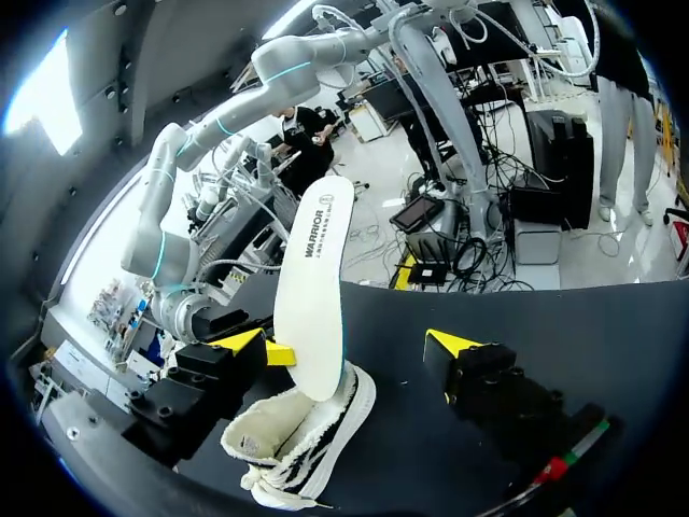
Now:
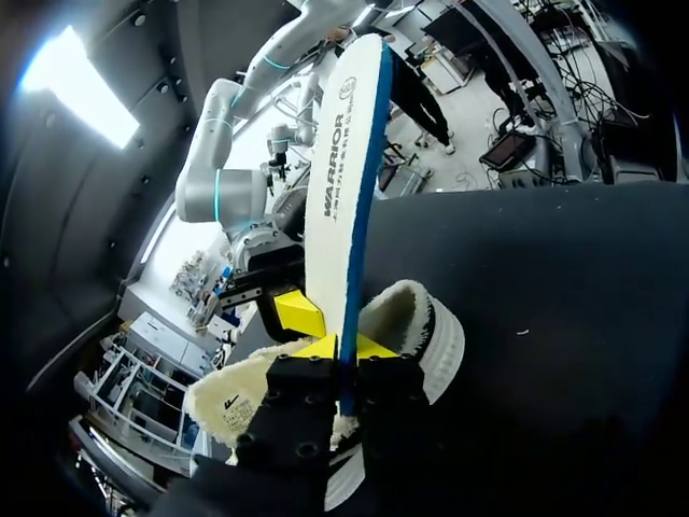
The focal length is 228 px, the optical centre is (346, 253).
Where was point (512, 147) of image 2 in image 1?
[422, 210]
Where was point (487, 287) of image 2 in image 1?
[384, 357]
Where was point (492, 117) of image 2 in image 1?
[408, 173]
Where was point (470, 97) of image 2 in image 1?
[391, 147]
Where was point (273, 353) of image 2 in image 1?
[269, 405]
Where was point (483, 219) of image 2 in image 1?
[384, 313]
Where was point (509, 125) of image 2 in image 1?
[422, 188]
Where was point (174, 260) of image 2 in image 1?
[92, 286]
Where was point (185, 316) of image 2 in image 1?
[104, 348]
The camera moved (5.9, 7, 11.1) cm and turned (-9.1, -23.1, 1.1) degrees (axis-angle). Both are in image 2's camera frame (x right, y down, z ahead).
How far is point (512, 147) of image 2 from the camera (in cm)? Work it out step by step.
In image 1: (422, 210)
Lens distortion: too large to triangulate
Estimated depth ≈ 70.9 cm
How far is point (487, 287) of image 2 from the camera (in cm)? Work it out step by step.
In image 1: (384, 357)
Lens distortion: too large to triangulate
Estimated depth ≈ 14.7 cm
